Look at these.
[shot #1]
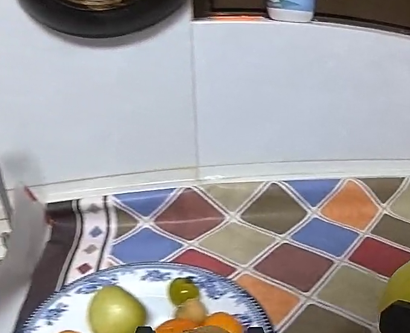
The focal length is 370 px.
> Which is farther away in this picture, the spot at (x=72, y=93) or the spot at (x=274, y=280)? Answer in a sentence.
The spot at (x=72, y=93) lies farther out.
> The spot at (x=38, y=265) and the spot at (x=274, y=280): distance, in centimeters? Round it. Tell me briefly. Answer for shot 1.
Straight line: 26 cm.
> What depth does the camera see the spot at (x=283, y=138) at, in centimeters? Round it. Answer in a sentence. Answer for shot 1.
The spot at (x=283, y=138) sits about 48 cm away.
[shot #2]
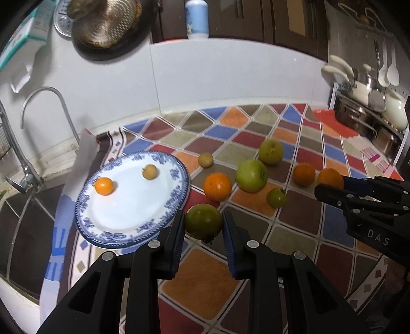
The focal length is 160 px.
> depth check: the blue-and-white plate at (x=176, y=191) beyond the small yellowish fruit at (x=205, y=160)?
No
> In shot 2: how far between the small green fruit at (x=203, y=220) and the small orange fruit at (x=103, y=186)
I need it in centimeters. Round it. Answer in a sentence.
It's about 22 cm.
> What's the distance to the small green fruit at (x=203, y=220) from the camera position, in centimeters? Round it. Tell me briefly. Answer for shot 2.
Roughly 10 cm from the viewpoint.
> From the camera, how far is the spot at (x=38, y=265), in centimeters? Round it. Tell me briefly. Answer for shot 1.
Maybe 39 cm.
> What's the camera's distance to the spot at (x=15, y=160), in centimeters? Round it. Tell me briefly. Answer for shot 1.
44 cm, roughly.
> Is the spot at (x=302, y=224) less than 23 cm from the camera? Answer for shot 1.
No
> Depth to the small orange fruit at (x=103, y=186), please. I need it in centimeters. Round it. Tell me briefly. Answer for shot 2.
Depth: 23 cm.
